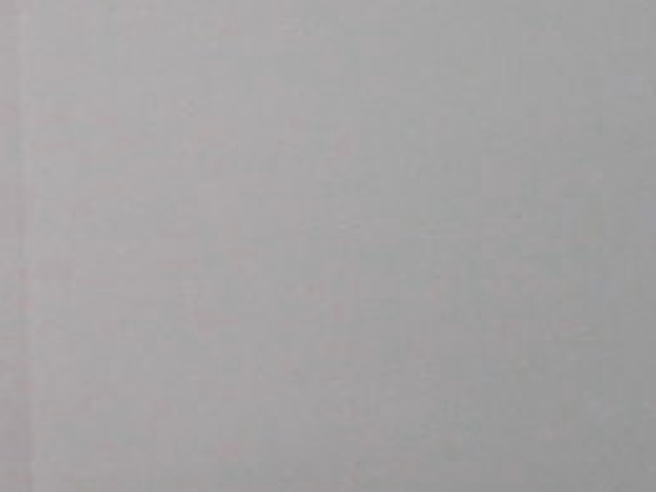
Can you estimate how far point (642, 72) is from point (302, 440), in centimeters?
29.1 centimetres
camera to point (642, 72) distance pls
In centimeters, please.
76.9 centimetres
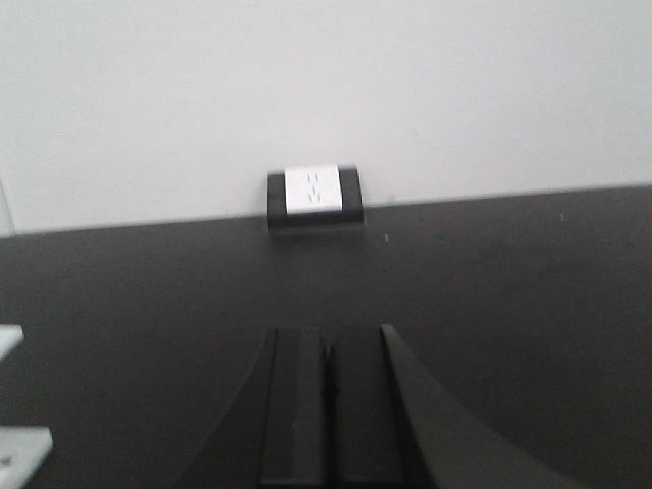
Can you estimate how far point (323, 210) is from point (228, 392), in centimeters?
38.4 centimetres
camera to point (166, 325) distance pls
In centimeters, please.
49.6 centimetres
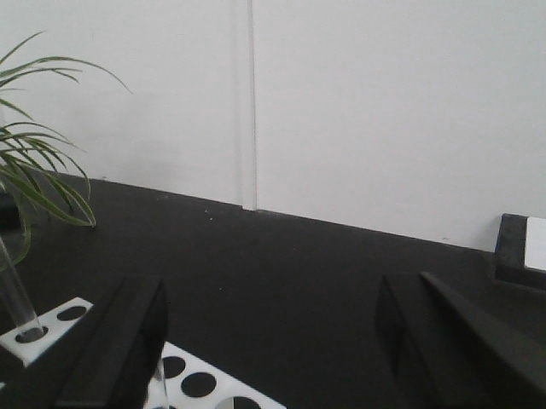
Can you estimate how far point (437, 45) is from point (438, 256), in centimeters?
31.2 centimetres
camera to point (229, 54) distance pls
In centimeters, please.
76.0 centimetres
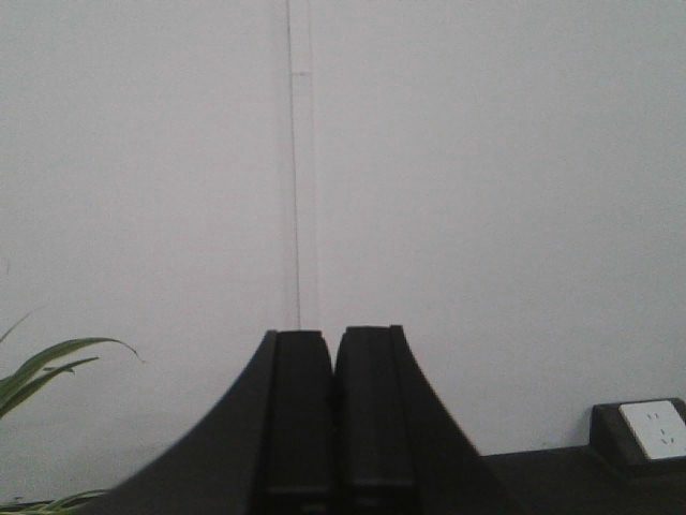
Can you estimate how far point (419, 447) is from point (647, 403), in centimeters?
91.4 centimetres
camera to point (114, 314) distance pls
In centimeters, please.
69.5 centimetres
